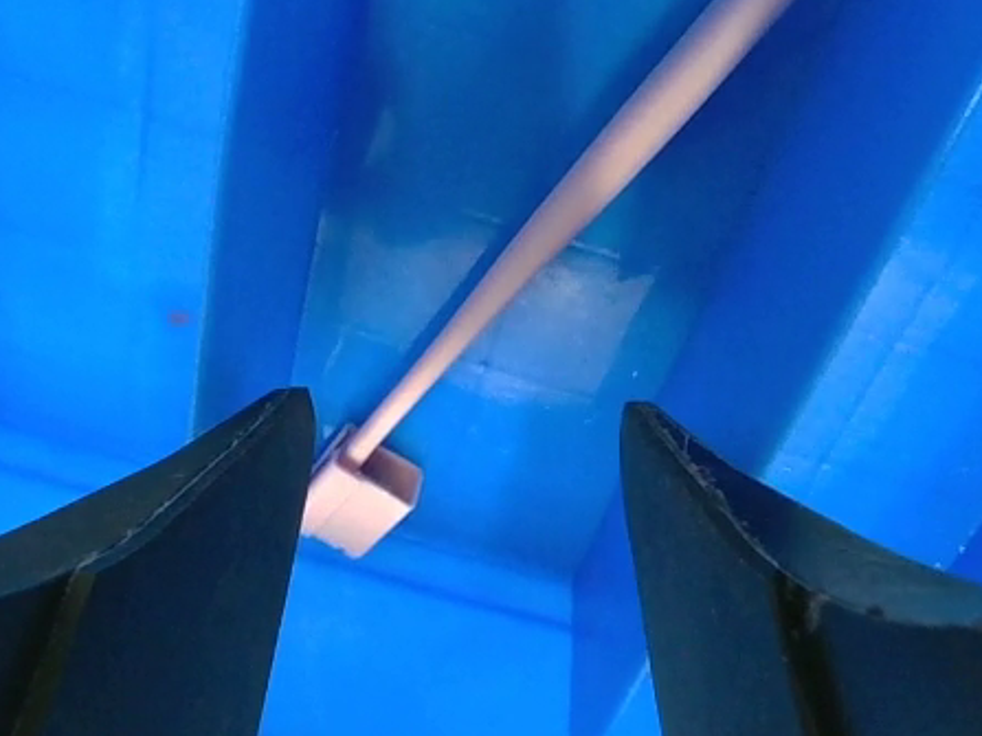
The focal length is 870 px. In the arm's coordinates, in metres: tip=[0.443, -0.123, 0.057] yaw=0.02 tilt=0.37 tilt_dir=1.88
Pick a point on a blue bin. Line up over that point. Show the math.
Blue bin: at (192, 80)
Where the gripper would land: (486, 325)
Gap right in the image ≈ -0.056 m
Gap up in the image ≈ 0.047 m
Image right, in the arm's axes = (cos(yaw), sin(yaw)) = (cos(0.02), sin(0.02)) = (1.000, 0.020)
Image up, in the arm's axes = (-sin(yaw), cos(yaw)) = (-0.020, 1.000)
Move = gap right × image right + gap up × image up = -0.056 × (1.000, 0.020) + 0.047 × (-0.020, 1.000) = (-0.057, 0.046) m
Target = tip + move = (0.443, -0.123) + (-0.057, 0.046) = (0.386, -0.077) m
Distance to move = √((-0.057)² + 0.046²) = 0.073 m
Lined up to begin with (within 0.02 m)? 0.073 ≥ 0.02, so no
